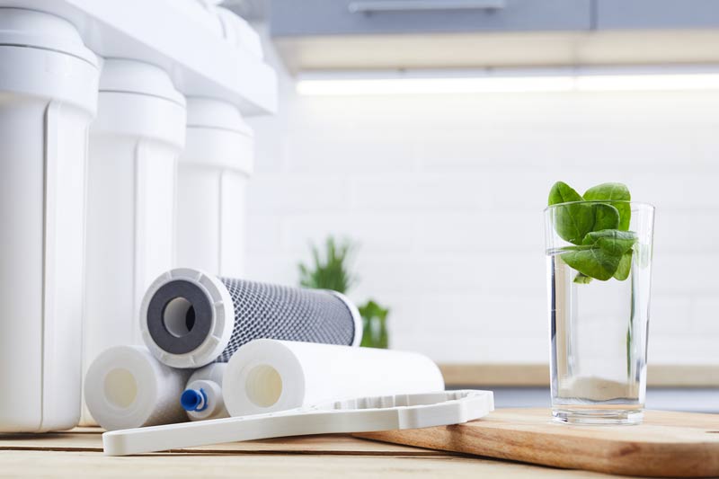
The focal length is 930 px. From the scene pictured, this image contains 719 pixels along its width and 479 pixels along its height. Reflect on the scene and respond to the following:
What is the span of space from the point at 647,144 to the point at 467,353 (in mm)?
701

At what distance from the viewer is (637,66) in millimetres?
2279

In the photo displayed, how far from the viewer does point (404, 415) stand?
53 centimetres

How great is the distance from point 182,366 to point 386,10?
1347 millimetres

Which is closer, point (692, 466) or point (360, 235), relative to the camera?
point (692, 466)

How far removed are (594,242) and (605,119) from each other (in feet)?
5.98

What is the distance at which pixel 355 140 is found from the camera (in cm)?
243

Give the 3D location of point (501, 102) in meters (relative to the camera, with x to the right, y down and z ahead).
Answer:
(0.36, -0.35, 2.40)

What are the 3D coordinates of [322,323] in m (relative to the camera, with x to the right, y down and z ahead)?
(-0.04, 0.09, 0.95)

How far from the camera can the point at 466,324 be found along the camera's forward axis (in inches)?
92.9

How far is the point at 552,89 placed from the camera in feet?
7.79

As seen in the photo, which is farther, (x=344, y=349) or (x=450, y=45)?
(x=450, y=45)

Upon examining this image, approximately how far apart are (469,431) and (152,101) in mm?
486

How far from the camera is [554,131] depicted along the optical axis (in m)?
2.39

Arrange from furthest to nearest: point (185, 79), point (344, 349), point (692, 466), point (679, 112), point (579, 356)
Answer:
point (679, 112) → point (185, 79) → point (344, 349) → point (579, 356) → point (692, 466)

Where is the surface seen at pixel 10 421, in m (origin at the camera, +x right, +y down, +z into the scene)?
(-0.27, 0.14, 0.72)

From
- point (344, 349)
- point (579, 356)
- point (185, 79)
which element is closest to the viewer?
point (579, 356)

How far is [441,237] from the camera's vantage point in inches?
93.6

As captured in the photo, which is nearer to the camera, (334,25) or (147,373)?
(147,373)

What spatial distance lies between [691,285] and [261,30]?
1.27 metres

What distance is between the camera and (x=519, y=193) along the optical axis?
2379 millimetres

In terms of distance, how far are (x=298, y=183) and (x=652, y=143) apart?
0.91 m

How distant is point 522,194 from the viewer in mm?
2377
